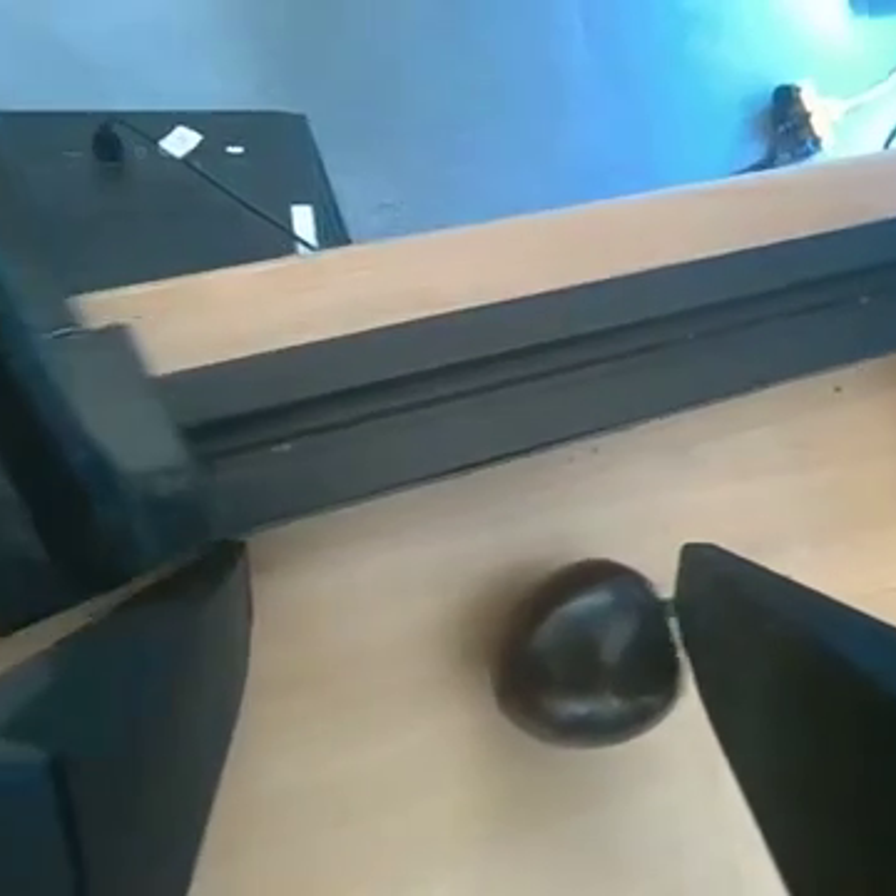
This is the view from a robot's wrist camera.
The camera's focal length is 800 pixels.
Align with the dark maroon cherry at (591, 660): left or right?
Right
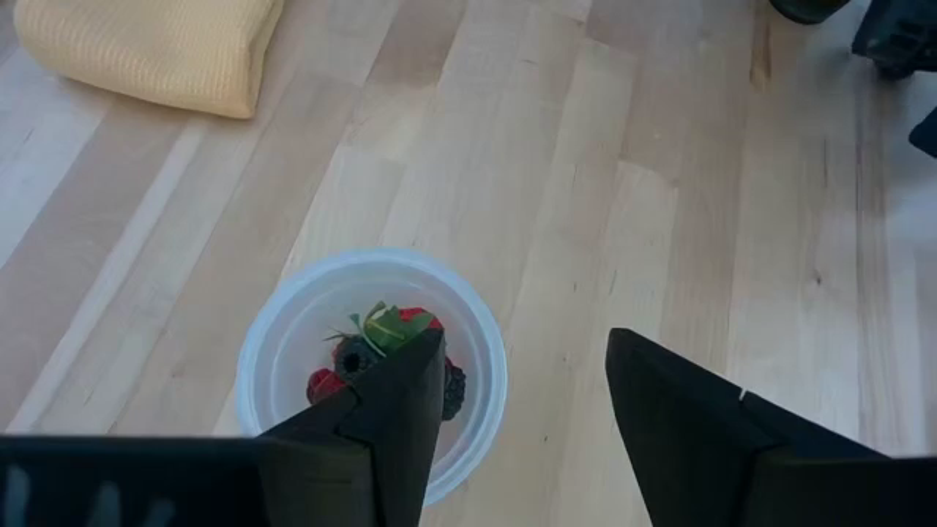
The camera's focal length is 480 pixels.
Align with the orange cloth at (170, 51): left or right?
Left
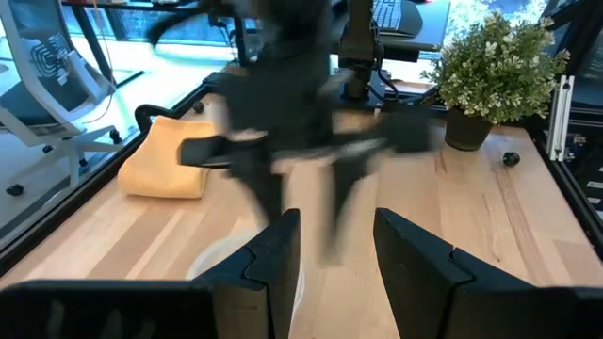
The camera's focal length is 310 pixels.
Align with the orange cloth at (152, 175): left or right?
Left
